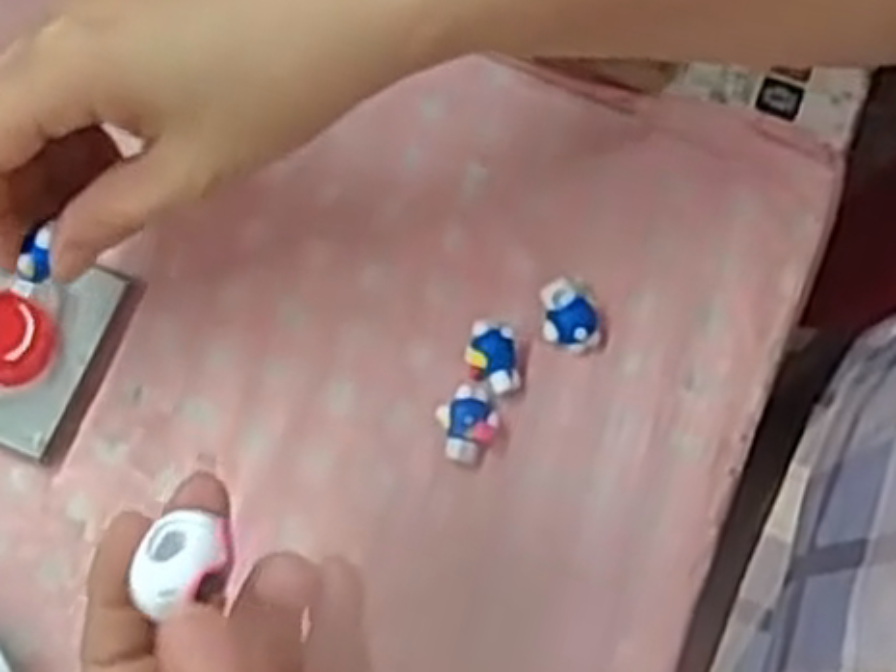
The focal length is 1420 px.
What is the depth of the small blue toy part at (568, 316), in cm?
42.8
